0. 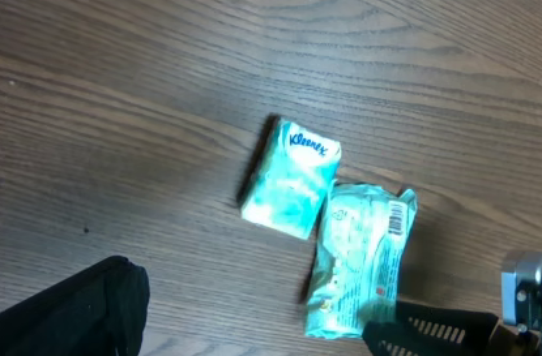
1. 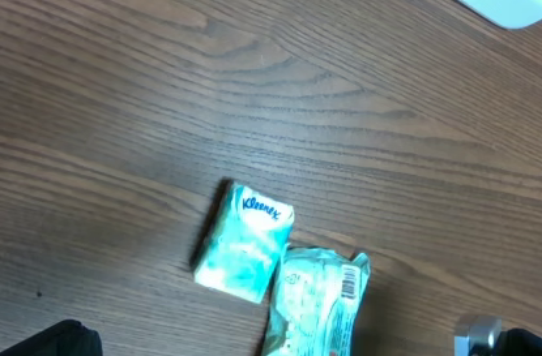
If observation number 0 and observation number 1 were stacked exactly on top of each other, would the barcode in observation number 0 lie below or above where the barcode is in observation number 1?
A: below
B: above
B
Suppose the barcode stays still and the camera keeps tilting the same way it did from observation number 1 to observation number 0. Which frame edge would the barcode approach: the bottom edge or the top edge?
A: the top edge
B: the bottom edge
A
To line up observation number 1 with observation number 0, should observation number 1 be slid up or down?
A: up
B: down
A
